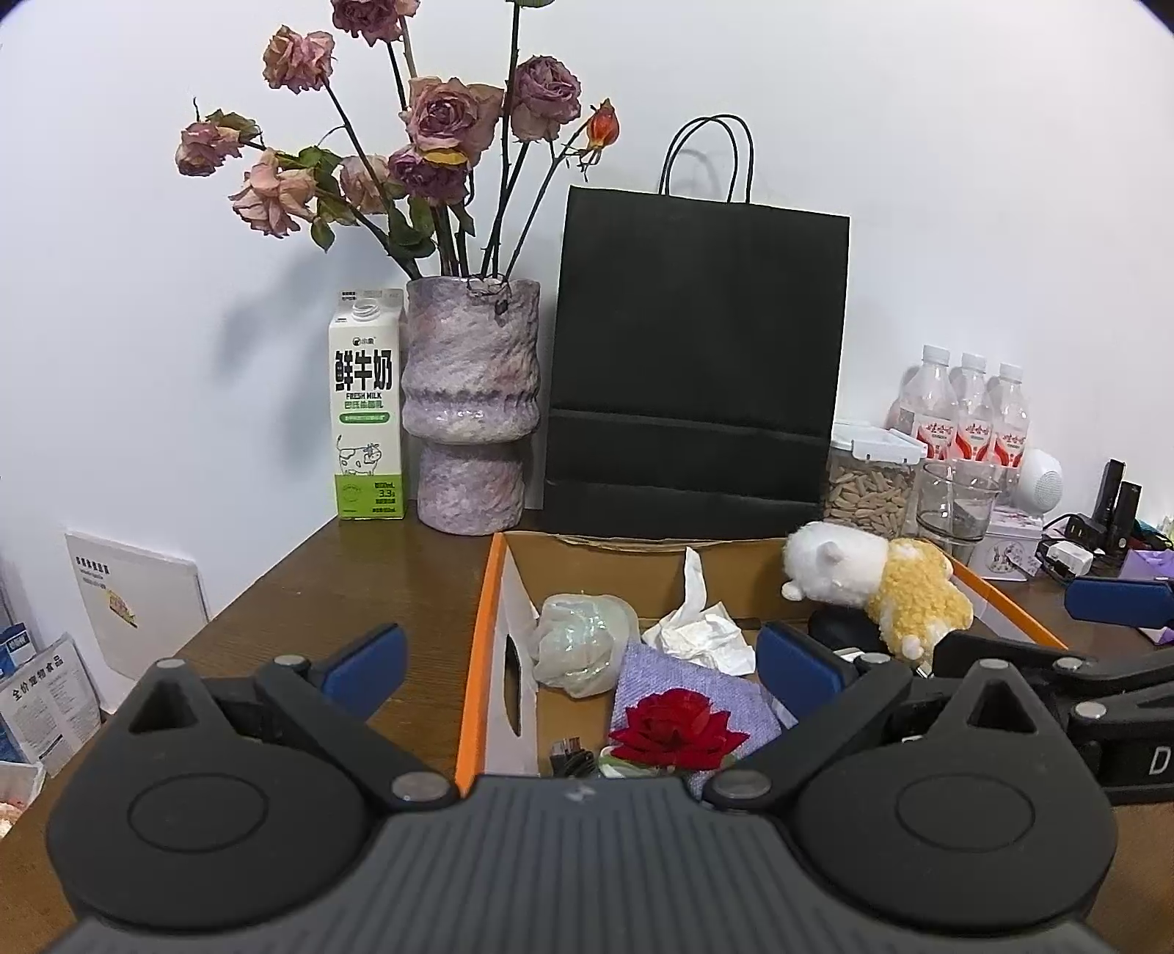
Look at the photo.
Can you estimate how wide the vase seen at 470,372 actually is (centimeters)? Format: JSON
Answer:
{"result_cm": 12.6}
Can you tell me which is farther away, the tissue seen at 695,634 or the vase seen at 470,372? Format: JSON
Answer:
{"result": "vase"}
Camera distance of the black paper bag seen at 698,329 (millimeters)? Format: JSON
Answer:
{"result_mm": 453}
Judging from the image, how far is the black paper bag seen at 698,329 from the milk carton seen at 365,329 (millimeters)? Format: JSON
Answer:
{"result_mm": 313}
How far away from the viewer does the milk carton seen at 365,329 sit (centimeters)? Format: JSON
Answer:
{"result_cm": 48.6}
